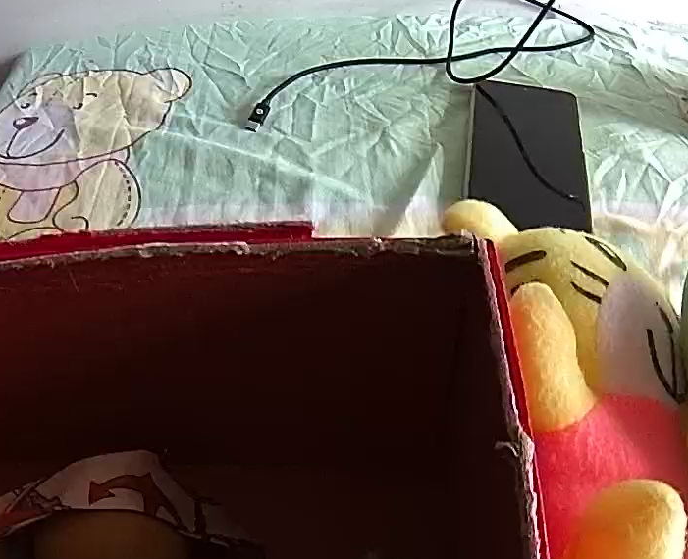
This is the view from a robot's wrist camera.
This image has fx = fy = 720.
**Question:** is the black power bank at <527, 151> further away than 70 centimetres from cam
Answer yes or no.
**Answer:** no

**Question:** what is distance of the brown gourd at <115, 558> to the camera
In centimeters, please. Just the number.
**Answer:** 22.7

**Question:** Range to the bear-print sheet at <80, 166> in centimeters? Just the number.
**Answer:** 46.5

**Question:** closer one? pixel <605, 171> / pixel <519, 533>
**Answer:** pixel <519, 533>

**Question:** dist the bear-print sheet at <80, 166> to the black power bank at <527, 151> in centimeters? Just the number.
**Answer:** 29.0

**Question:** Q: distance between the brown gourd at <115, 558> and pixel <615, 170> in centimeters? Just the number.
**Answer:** 38.3

